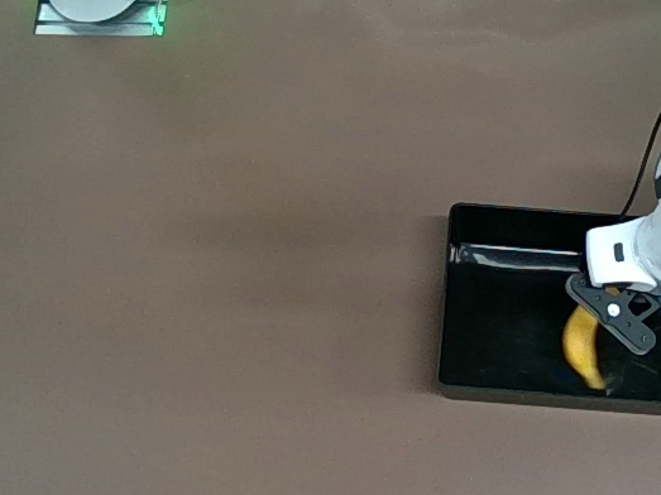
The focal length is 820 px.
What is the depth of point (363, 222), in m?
1.163
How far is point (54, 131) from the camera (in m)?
1.208
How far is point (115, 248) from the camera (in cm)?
114.7
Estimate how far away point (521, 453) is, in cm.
105.6
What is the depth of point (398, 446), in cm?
106.0
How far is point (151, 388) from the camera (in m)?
1.081
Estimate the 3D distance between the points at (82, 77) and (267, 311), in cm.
47.5
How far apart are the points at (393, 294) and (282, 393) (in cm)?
19.9
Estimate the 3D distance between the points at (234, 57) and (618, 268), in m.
0.700
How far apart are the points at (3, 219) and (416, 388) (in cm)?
63.4
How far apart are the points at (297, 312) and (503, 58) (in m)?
0.494
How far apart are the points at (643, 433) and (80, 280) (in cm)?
78.6
